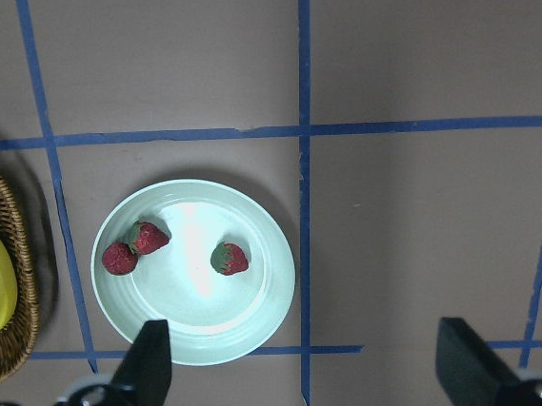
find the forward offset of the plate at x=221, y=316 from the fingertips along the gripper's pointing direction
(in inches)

11.2 inches

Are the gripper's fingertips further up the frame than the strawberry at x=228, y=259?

nope

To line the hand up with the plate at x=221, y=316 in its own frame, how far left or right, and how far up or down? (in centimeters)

left by 6.9 centimeters; down by 12.1 centimeters

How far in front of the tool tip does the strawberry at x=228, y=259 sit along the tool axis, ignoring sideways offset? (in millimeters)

250 millimeters

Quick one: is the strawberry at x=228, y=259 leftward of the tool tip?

yep

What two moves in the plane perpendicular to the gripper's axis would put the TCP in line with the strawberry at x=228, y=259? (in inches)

left by 2.2 inches; down by 1.9 inches

